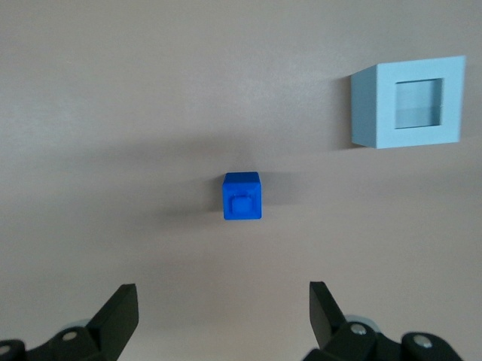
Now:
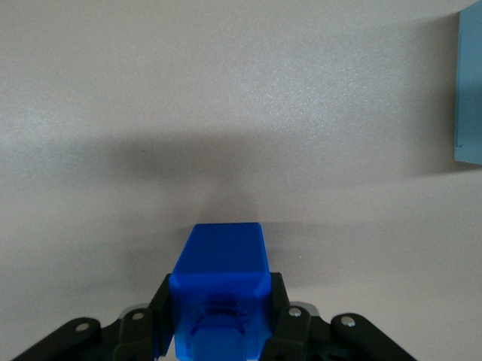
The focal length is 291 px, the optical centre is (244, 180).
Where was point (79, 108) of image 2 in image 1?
[174, 116]
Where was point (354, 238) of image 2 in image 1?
[305, 181]
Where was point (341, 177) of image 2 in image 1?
[298, 150]
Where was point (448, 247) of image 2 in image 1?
[352, 186]
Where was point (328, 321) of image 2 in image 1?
[293, 224]
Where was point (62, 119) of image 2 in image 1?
[165, 121]
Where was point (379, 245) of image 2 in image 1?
[317, 184]
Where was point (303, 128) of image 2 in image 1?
[280, 127]
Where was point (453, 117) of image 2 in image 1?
[351, 122]
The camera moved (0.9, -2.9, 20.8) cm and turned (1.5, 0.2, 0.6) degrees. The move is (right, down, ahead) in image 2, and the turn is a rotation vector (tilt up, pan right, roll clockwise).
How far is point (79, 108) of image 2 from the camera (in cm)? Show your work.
Same point in image 1: (174, 116)
Lens distortion: small
With the camera's turn undone = (174, 116) rotated by (-1.5, -0.2, -0.6) degrees = (173, 125)
Shift in x = 173 - 79 = 94 px
Pixels from centre = 173 - 244 = -71 px
Depth = (focal length · move right - pixels from centre · move ahead) / shift = (291 · 0.9 - (-71) · 20.8) / 94 = (261.9 - (-1476.8)) / 94 = 1738.7 / 94 = 18.5 cm
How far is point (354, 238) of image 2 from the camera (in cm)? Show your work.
Same point in image 1: (305, 181)
Lens distortion: small
With the camera's turn undone = (305, 181) rotated by (-1.5, -0.2, -0.6) degrees = (304, 188)
Shift in x = 304 - 354 = -50 px
Pixels from centre = 304 - 244 = 60 px
Depth = (focal length · move right - pixels from centre · move ahead) / shift = (291 · 0.9 - 60 · 20.8) / (-50) = (261.9 - 1248) / (-50) = -986.1 / (-50) = 19.7 cm
